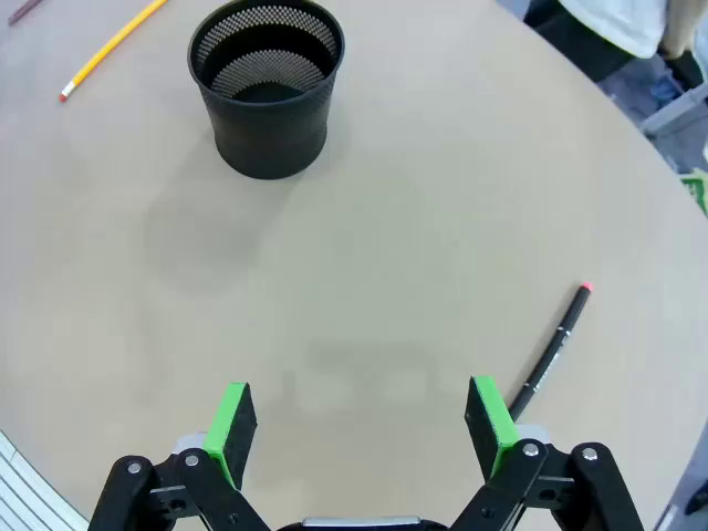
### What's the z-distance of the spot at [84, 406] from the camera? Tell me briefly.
Depth: 0.230 meters.

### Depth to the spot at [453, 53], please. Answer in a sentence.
The depth is 0.314 meters.

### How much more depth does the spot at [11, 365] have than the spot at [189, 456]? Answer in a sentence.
That's about 0.130 meters.

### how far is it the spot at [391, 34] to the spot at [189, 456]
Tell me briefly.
Somewhere around 0.345 meters.

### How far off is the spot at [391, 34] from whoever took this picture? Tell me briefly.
Approximately 0.307 meters.

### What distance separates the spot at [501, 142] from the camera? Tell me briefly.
About 0.308 meters.

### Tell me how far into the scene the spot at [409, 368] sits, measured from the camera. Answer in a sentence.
It's 0.270 meters away.

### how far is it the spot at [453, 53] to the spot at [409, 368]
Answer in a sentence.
I get 0.271 meters.

